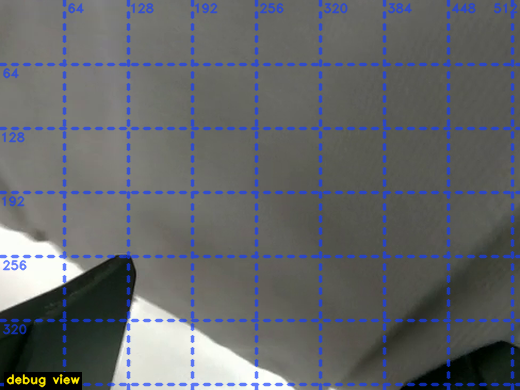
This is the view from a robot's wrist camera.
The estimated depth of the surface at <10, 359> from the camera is 7 centimetres.
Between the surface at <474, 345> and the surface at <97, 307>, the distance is 9 centimetres.
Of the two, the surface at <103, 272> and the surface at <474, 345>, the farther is the surface at <103, 272>.
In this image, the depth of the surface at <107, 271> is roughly 12 centimetres.
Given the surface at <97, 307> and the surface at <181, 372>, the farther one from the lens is the surface at <181, 372>.
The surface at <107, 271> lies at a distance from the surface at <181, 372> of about 28 centimetres.
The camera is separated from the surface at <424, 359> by 10 centimetres.
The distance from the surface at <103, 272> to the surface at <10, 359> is 5 centimetres.
